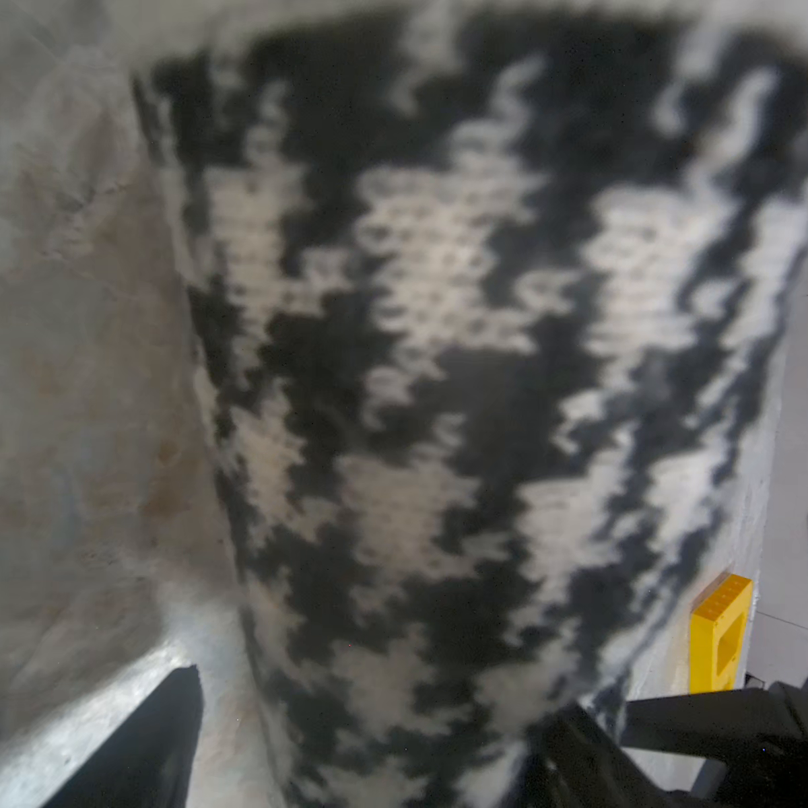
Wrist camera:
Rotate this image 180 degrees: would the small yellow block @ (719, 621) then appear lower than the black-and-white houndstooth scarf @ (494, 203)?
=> No.
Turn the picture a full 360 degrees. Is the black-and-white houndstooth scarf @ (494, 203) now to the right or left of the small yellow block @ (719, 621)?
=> Left.
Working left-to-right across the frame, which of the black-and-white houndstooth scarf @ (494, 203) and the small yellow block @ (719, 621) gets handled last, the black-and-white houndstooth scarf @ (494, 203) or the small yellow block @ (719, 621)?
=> The small yellow block.
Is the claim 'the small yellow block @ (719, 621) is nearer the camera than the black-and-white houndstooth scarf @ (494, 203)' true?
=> No.
